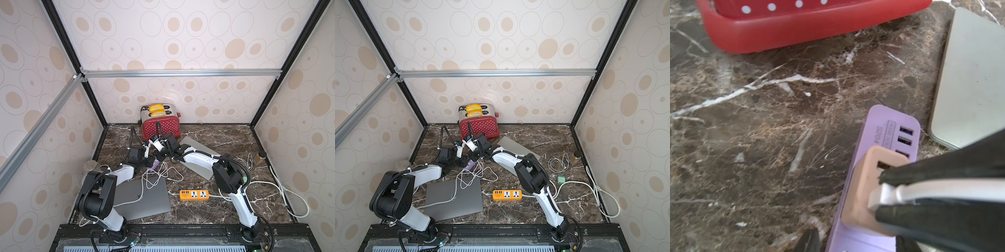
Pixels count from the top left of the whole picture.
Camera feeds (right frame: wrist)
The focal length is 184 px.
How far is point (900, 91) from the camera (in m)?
0.214
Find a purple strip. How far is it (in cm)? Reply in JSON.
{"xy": [875, 118], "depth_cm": 15.8}
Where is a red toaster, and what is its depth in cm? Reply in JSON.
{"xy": [817, 8], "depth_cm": 17.7}
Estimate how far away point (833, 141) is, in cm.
17.8
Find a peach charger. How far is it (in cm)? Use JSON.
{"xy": [858, 197], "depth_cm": 8.8}
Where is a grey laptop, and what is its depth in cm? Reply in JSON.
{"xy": [993, 84], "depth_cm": 22.5}
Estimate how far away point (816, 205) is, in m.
0.156
